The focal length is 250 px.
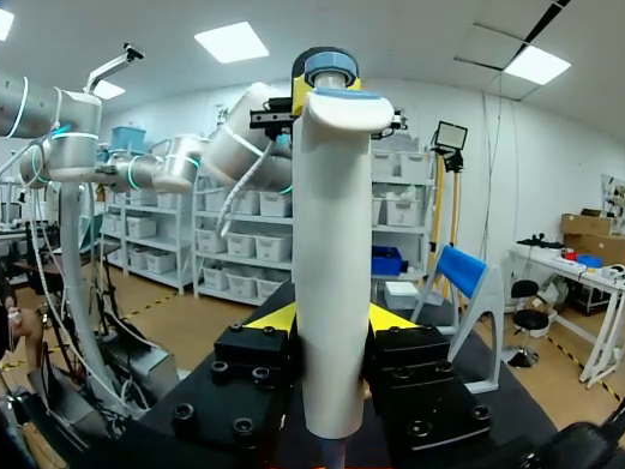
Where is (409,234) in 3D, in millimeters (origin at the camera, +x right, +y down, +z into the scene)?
(1022, 10, 2541)

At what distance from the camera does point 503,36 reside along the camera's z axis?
113.3cm

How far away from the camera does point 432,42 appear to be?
1574 mm

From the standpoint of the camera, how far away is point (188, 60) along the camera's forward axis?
2101 mm

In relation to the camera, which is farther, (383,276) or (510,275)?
(510,275)

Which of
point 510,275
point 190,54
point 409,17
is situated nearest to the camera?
point 409,17

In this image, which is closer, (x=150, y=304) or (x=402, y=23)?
(x=402, y=23)

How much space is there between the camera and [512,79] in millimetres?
1704

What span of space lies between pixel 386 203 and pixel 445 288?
3.325 ft

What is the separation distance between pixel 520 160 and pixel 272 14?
3082mm

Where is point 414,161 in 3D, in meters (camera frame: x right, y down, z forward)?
(0.874, -0.624, 1.989)

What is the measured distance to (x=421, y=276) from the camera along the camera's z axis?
2.070m

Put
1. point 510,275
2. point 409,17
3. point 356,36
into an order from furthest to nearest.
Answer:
point 510,275 → point 356,36 → point 409,17

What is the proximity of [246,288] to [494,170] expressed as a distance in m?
3.003

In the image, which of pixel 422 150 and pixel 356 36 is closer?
pixel 356 36

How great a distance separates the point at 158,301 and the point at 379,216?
2.431 meters

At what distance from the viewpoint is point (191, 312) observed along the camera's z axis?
87.79 inches

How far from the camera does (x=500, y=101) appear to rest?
2143 mm

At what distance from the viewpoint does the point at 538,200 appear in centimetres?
217.3

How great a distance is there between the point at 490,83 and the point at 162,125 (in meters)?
4.461

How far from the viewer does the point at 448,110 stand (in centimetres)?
232.4

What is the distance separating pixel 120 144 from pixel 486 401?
402.3 cm

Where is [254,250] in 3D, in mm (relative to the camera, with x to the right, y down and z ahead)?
(-577, 160, 2493)
